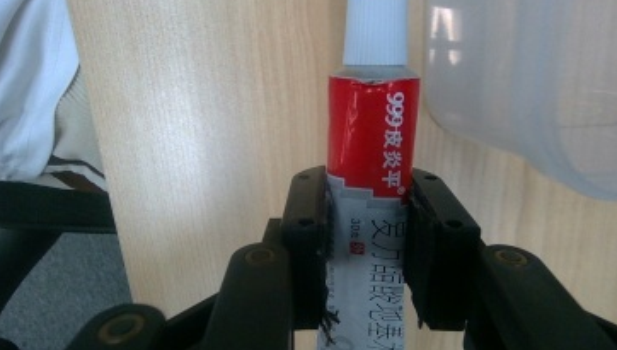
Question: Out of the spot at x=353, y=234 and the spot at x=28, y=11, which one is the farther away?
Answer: The spot at x=28, y=11.

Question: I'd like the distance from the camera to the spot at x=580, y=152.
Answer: Roughly 217 millimeters.

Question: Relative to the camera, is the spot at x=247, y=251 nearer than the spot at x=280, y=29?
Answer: Yes.

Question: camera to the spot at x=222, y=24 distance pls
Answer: Roughly 188 millimeters.

